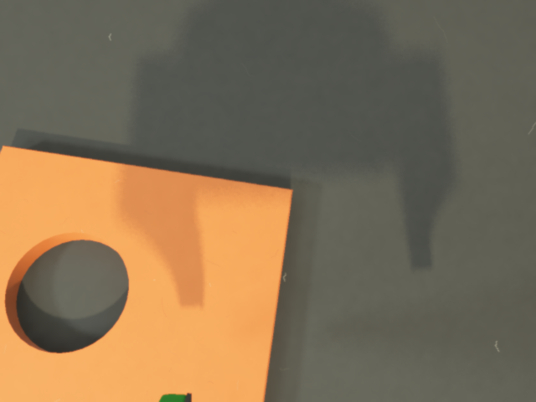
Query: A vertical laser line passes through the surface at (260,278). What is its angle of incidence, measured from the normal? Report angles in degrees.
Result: 0
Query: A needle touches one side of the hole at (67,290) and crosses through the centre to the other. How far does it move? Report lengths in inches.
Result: 1.6
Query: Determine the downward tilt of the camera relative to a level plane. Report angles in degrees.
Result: 69
